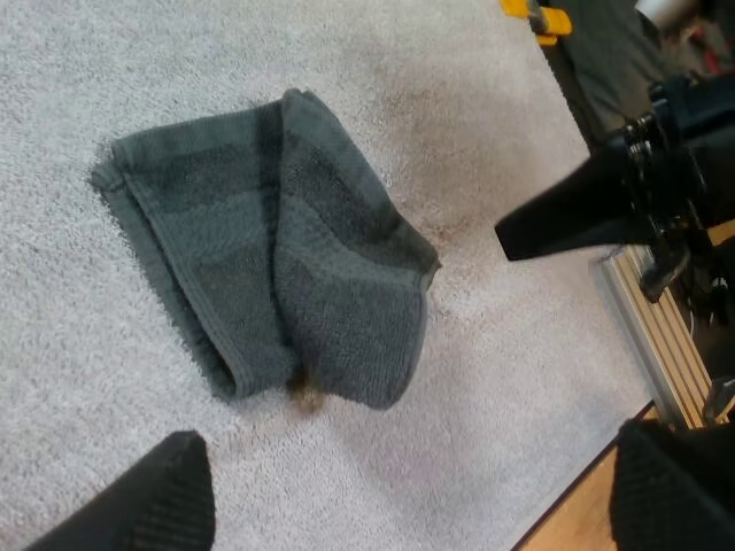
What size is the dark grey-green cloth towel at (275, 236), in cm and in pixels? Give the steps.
True size ≈ 17.2 cm
Endpoints: (206, 118), (375, 406)
Size in the image = √((375 − 206)² + (406 − 118)²) = 334 px
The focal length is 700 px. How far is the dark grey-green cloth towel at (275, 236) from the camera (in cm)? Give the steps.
Depth = focal length × true size ÷ size in the image = 700 × 17.2 ÷ 334 = 36.0 cm
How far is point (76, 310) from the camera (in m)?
0.29
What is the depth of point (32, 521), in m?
0.26
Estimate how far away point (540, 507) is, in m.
0.45
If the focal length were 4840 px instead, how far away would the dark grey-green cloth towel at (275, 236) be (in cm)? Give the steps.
Depth = focal length × true size ÷ size in the image = 4840 × 17.2 ÷ 334 = 249.2 cm
